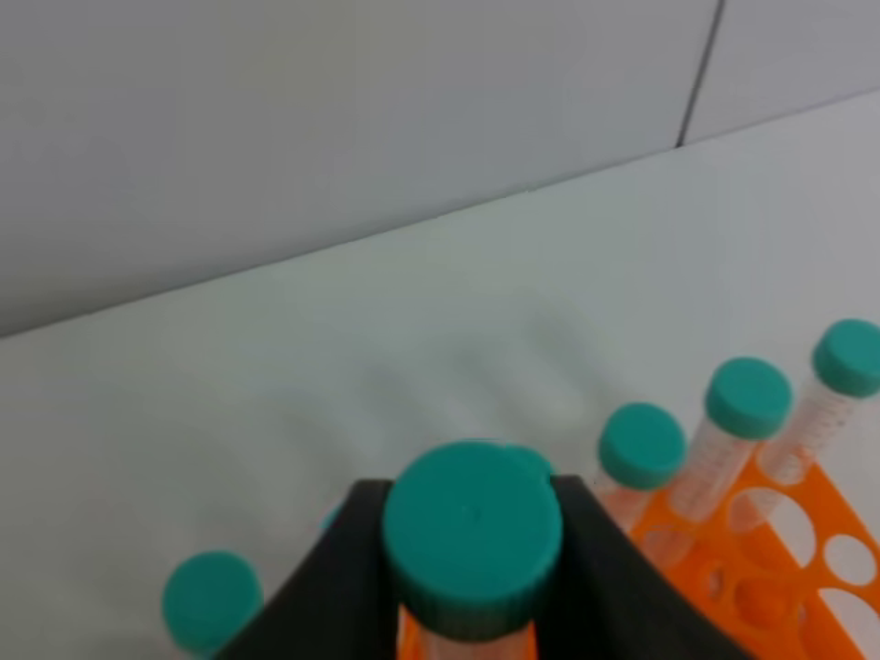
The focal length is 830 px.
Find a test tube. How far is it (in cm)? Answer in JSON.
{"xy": [472, 530], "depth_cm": 9.2}
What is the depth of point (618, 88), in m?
0.434
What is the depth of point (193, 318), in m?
0.403
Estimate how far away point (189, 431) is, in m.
0.362
